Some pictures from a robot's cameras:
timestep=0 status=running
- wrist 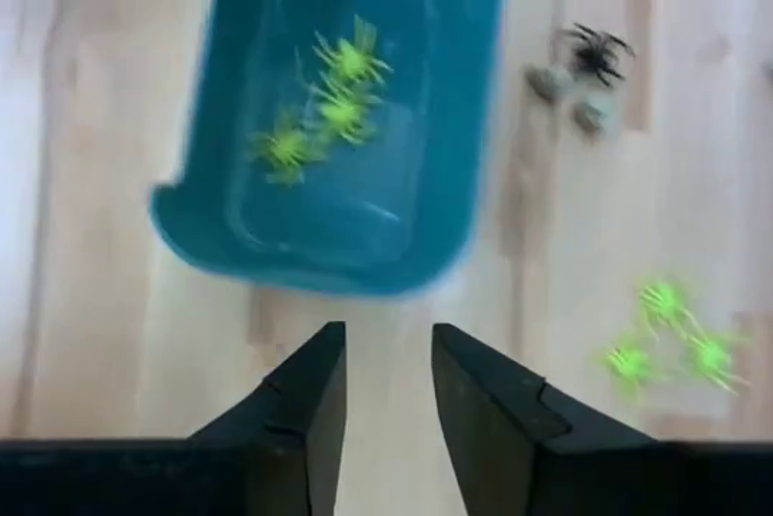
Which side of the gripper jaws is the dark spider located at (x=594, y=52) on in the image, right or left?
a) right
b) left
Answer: a
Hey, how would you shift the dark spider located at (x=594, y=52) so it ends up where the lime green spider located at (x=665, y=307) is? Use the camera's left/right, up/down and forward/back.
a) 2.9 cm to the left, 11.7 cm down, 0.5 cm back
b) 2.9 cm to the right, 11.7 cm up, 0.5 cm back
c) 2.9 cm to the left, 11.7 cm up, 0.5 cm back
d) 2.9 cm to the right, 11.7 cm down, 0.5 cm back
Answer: d
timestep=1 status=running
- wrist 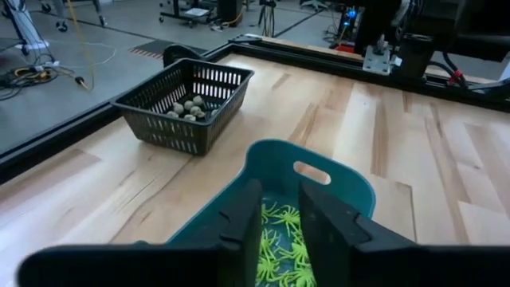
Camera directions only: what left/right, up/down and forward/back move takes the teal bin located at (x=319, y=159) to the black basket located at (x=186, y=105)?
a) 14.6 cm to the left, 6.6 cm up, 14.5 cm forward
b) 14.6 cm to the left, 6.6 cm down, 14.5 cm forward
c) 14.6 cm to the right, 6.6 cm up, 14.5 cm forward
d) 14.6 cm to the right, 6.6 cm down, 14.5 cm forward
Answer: a
